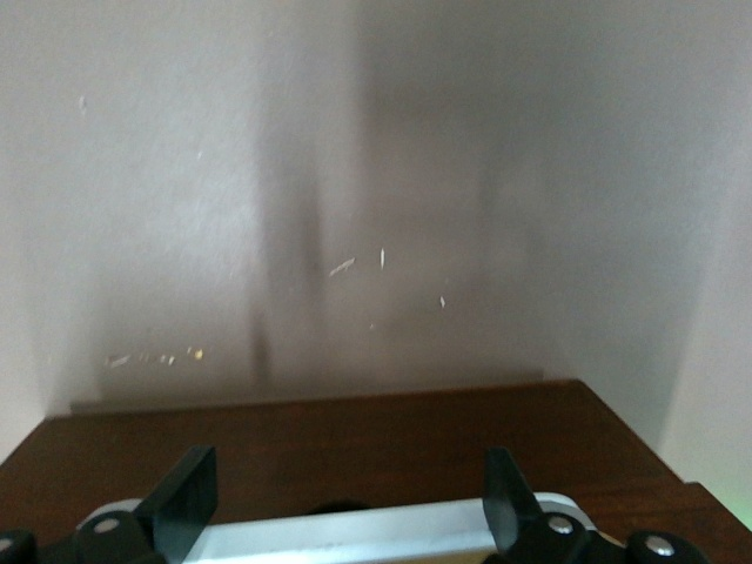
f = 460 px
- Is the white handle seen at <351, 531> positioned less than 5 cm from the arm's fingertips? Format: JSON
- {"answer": true}
